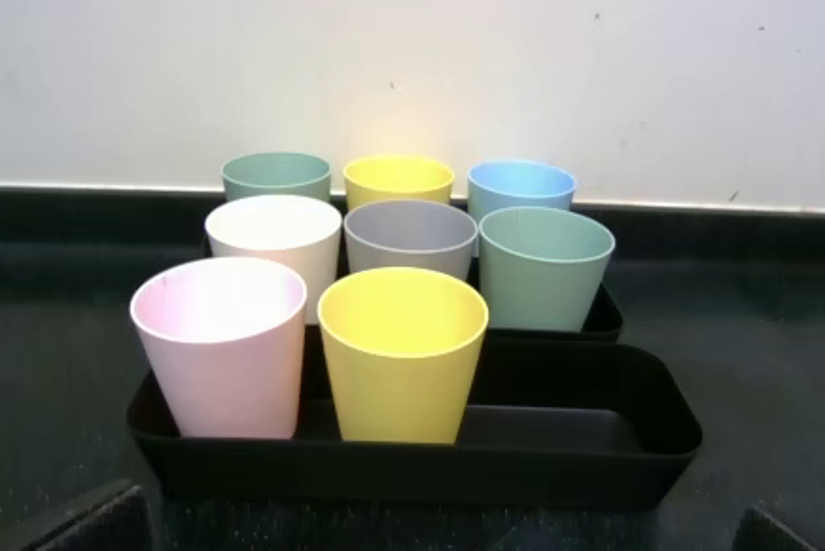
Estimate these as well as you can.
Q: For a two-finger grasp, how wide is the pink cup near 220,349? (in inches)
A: 2.6 inches
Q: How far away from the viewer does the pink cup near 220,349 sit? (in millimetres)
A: 248 millimetres
